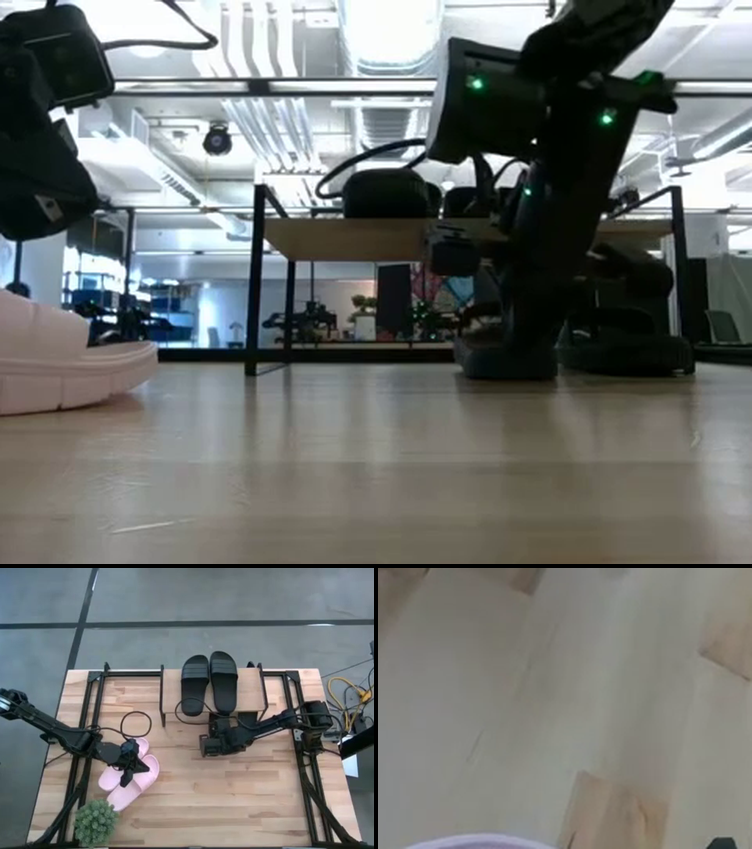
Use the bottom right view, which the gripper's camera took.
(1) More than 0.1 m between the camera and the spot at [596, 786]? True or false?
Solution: true
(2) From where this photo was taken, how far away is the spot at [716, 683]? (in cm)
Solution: Roughly 28.1 cm.
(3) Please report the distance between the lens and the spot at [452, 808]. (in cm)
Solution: Around 20.9 cm.
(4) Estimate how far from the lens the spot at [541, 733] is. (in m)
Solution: Roughly 0.236 m.
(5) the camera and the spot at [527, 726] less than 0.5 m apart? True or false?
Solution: true
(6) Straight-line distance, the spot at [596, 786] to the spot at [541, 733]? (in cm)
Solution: That's roughly 3.2 cm.
